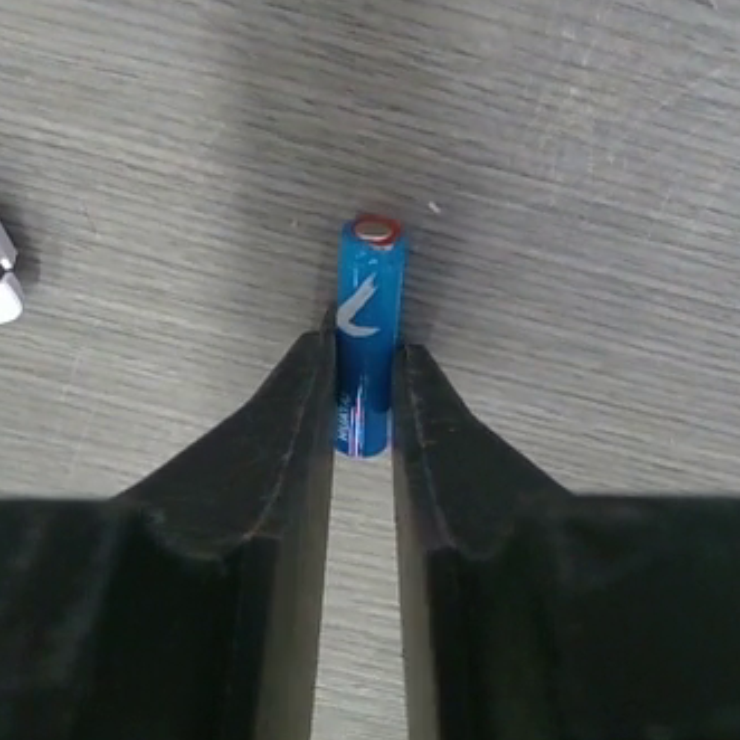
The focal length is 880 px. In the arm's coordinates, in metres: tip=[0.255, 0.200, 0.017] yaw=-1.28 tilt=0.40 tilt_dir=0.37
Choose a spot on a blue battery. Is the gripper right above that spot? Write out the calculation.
Blue battery: at (370, 242)
Where the gripper would land: (360, 359)
Offset right in the image ≈ 0.001 m
Offset up in the image ≈ 0.026 m
Image right, in the arm's axes = (cos(yaw), sin(yaw)) = (cos(-1.28), sin(-1.28)) = (0.287, -0.958)
Image up, in the arm's axes = (-sin(yaw), cos(yaw)) = (0.958, 0.287)
Move = offset right · image right + offset up · image up = 0.001 · (0.287, -0.958) + 0.026 · (0.958, 0.287) = (0.025, 0.007) m
New position = tip + move = (0.255, 0.200) + (0.025, 0.007) = (0.280, 0.207) m
Distance to move = √(0.025² + 0.007²) = 0.026 m
Lined up (within 0.02 m)? 0.026 ≥ 0.02, so no
